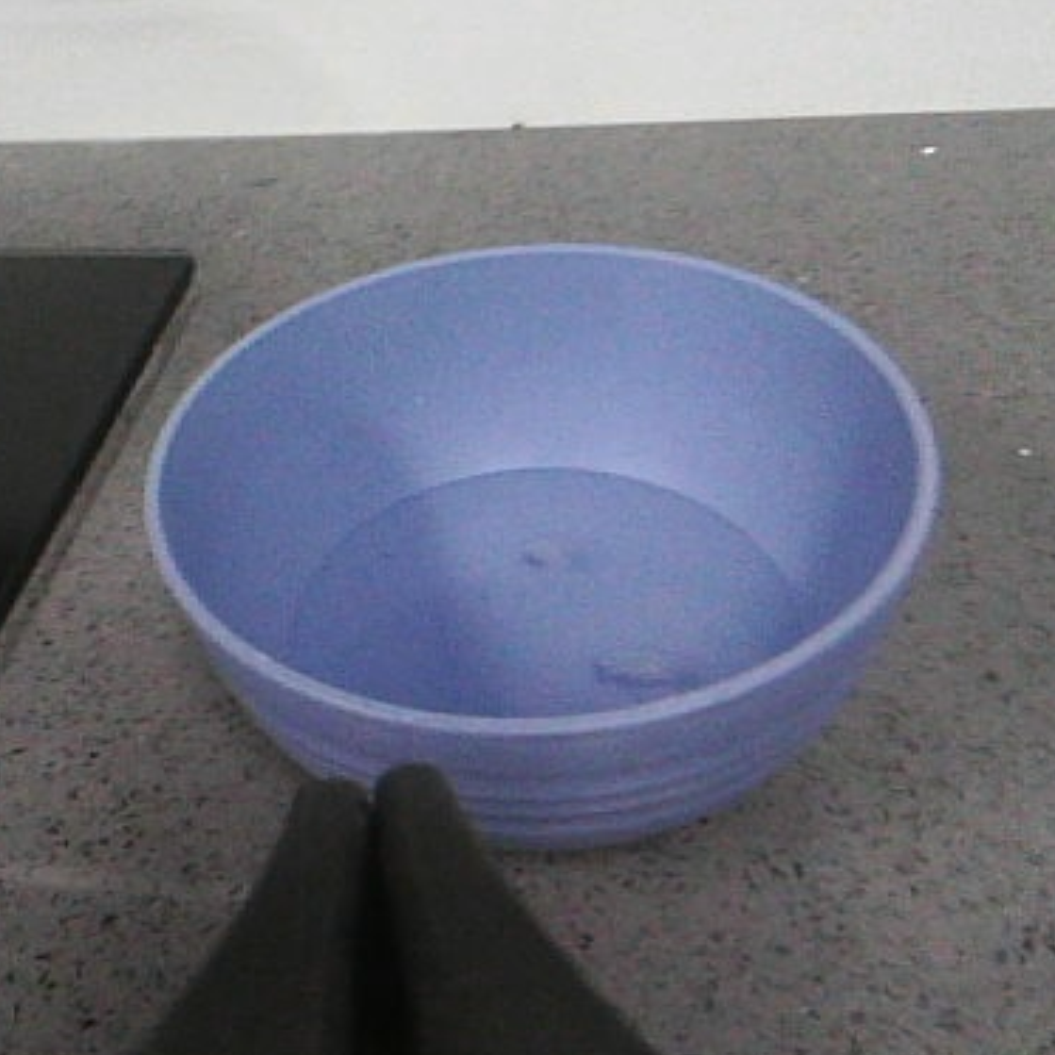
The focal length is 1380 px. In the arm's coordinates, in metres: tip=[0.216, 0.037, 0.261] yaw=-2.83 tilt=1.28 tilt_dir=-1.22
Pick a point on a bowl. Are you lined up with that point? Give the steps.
Bowl: at (558, 524)
Spot straight below the gripper: below the picture
Gap right in the picture: about 0.030 m
Gap up in the picture: about 0.187 m
Picture right, in the arm's axes = (cos(yaw), sin(yaw)) = (cos(-2.83), sin(-2.83)) = (-0.952, -0.307)
Picture up, in the arm's axes = (-sin(yaw), cos(yaw)) = (0.307, -0.952)
Move = gap right * picture right + gap up * picture up = 0.030 * (-0.952, -0.307) + 0.187 * (0.307, -0.952) = (0.029, -0.187) m
Goal = tip + move = (0.216, 0.037) + (0.029, -0.187) = (0.245, -0.150) m
Distance to move = sqrt(0.029^2 + (-0.187)^2) = 0.189 m
Lined up (within 0.02 m)? 0.189 >= 0.02, so no
